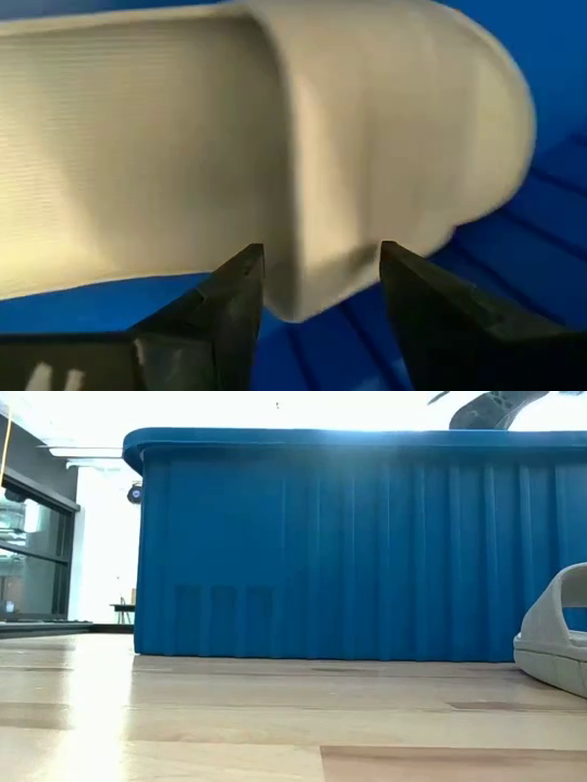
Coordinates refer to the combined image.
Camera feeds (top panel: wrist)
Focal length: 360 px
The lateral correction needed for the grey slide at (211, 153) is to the left.
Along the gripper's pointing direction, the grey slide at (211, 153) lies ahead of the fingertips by 37 mm.
